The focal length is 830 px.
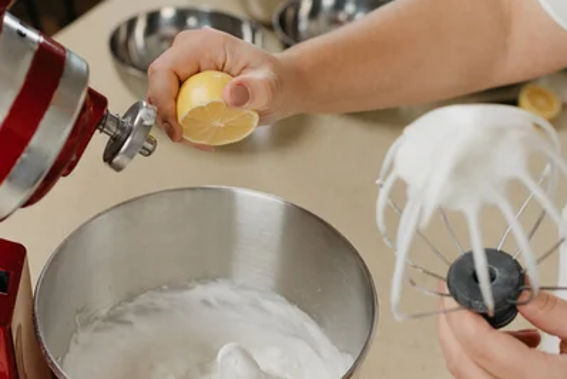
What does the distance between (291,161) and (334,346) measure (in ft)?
1.47

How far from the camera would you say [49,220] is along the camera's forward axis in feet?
3.36

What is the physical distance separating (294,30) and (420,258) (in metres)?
0.55

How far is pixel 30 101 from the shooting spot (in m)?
0.51

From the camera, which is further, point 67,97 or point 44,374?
point 44,374

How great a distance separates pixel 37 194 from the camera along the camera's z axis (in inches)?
21.6

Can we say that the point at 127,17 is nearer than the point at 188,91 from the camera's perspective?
No

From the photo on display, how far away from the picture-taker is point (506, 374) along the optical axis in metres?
0.56

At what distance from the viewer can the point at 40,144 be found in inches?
20.5

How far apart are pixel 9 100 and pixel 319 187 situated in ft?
2.19

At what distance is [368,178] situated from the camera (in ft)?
3.78

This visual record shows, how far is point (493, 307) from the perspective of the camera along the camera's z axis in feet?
1.71

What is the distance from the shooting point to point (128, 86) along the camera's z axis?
1237 millimetres

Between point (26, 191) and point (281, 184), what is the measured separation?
62cm

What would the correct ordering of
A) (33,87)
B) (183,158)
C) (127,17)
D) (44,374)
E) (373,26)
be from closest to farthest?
(33,87)
(44,374)
(373,26)
(183,158)
(127,17)

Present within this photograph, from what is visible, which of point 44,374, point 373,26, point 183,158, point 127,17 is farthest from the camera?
point 127,17

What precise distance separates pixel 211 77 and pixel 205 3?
76cm

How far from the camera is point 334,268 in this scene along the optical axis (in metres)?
0.74

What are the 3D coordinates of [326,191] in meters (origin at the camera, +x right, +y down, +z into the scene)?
(0.06, 0.00, 1.13)

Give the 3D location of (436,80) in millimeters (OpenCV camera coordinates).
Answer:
(179, -127, 981)

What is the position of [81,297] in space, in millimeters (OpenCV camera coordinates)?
(-182, 97, 749)

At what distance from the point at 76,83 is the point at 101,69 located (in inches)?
31.4

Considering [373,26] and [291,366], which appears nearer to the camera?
[291,366]
